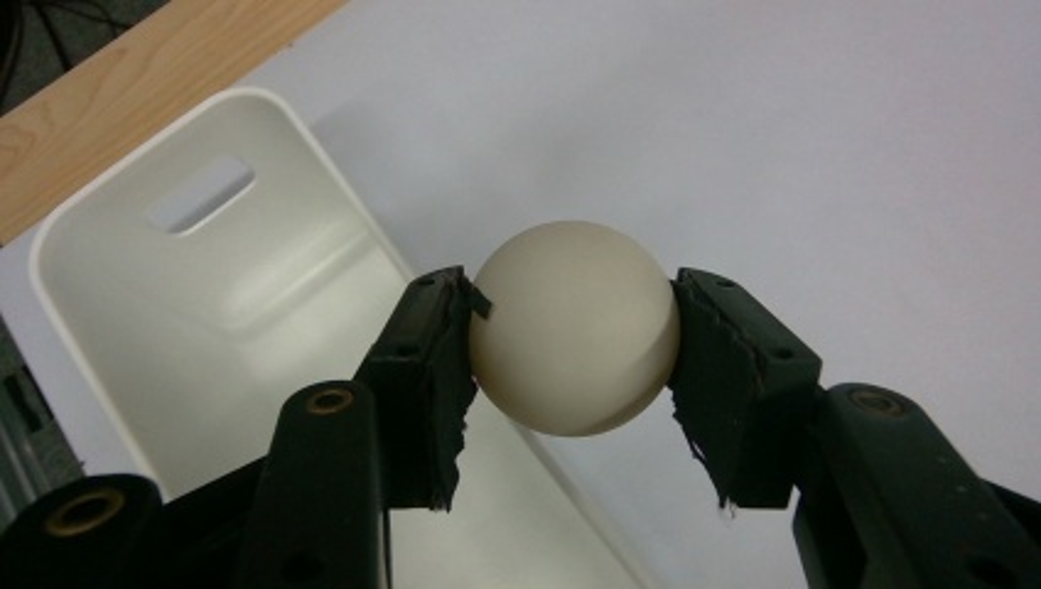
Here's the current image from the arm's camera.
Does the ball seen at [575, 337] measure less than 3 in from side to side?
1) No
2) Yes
2

